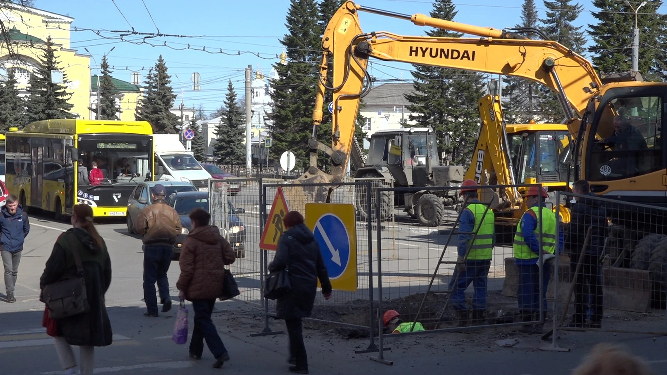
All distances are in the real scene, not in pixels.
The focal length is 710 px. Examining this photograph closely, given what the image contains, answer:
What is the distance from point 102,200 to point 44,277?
19022 millimetres

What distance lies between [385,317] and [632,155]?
5.17 metres

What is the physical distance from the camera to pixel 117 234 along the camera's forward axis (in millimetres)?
22141

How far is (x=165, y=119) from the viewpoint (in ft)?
224

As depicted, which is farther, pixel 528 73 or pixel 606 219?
pixel 528 73

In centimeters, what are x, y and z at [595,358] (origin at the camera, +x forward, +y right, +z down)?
(272, 101, 65)

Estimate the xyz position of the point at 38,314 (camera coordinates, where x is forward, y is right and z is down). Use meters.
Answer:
(10.40, -4.32, 1.86)

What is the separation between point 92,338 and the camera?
19.3ft

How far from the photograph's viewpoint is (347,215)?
25.3 feet

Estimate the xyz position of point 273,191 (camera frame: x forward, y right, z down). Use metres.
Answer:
(8.95, -0.75, 0.05)

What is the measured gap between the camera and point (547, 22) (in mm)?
58688

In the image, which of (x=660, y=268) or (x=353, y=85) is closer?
(x=660, y=268)

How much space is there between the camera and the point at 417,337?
8.55 metres

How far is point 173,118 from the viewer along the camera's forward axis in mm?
69875

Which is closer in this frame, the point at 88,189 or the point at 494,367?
the point at 494,367

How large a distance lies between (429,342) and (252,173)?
50.0 m

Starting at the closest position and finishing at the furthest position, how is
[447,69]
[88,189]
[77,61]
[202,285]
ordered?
[202,285]
[88,189]
[447,69]
[77,61]

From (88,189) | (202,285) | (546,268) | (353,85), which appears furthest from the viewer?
(88,189)

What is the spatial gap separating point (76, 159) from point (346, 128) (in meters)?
13.5

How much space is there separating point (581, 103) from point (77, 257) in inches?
414

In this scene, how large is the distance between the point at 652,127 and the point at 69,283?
909 cm

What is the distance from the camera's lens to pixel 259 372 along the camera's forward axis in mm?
7102

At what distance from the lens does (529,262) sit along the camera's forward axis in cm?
849
